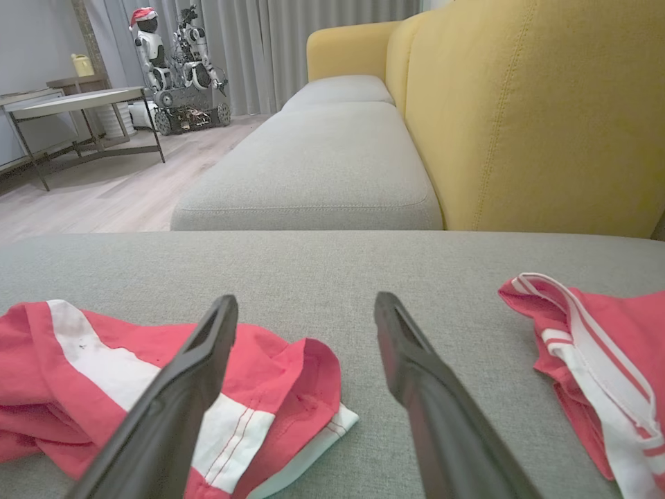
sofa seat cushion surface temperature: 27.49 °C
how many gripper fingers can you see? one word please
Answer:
two
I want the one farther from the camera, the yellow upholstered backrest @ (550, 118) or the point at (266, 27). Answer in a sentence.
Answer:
Between the yellow upholstered backrest @ (550, 118) and the point at (266, 27), the one lying at greater depth is the point at (266, 27).
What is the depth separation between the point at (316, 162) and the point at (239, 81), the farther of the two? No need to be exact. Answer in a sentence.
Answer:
From the viewpoint, the point at (239, 81) is farther than the point at (316, 162) by approximately 9 feet.
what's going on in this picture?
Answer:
a gripper is held over a grey couch seat with some clothing lying on it, in a room with a table, curtains and a couple of robots in the background.
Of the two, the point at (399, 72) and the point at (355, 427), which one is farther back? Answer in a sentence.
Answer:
Checking the point at (399, 72) against the point at (355, 427), the farther from the camera turns out to be the point at (399, 72).
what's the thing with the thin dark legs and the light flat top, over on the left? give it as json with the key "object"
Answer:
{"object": "table"}
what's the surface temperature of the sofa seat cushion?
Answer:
the sofa seat cushion's surface is at 27.49 °C.
